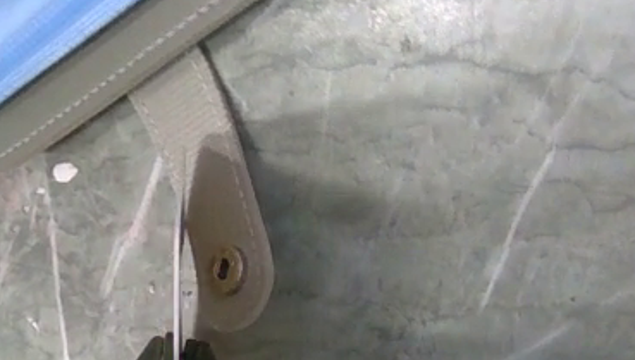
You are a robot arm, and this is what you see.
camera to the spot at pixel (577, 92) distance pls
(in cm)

Approx. 13.3 cm

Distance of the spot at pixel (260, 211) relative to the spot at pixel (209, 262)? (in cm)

Approx. 1.6 cm

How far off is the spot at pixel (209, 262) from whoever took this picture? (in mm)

Approx. 163 mm

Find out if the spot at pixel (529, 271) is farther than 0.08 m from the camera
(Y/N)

Y

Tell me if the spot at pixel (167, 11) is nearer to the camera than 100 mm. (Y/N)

N

